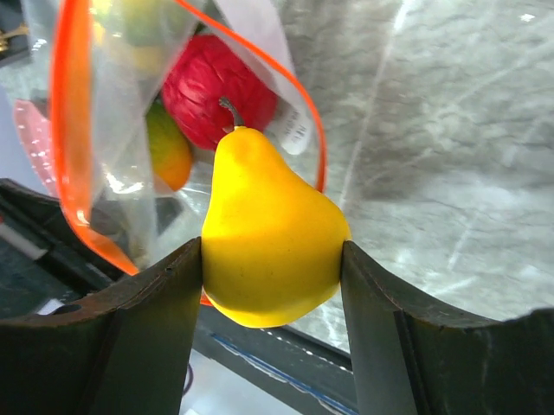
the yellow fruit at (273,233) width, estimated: 0.056 m
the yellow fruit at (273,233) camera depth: 0.129 m
